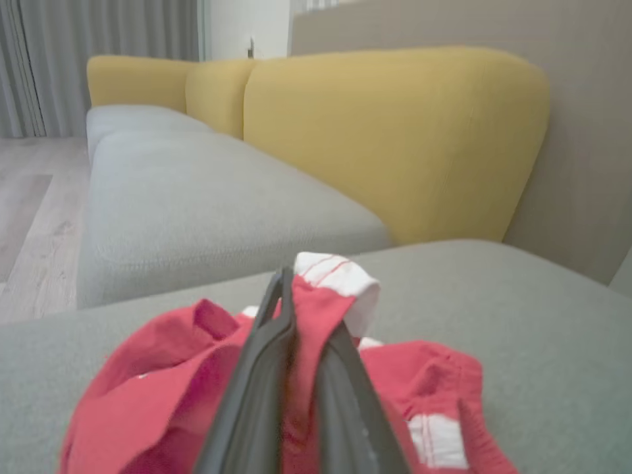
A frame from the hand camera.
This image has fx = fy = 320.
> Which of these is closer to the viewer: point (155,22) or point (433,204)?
point (433,204)
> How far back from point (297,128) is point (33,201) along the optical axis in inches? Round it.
approx. 12 inches
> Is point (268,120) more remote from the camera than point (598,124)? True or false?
true
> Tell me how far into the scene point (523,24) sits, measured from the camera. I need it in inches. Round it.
approx. 30 inches
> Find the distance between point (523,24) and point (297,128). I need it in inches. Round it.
approx. 25 inches
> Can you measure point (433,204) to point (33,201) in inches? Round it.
approx. 66 inches
